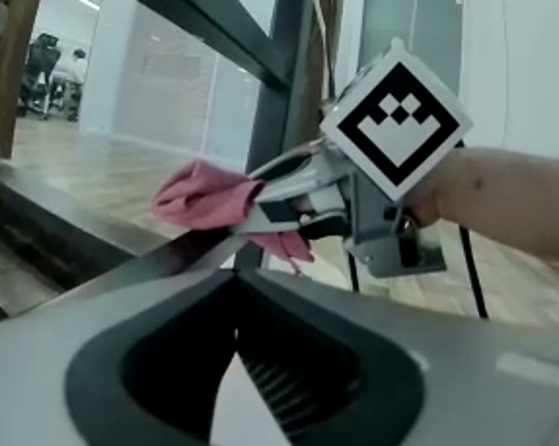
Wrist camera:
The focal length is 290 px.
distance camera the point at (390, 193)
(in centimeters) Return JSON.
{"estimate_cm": 16.2}
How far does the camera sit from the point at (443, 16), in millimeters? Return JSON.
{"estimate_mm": 1788}
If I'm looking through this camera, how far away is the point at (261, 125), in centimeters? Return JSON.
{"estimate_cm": 33.1}
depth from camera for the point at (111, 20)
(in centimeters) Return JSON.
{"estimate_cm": 200.8}
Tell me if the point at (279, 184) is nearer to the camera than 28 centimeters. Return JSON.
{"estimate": true}
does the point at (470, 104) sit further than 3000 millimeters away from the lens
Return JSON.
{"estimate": false}
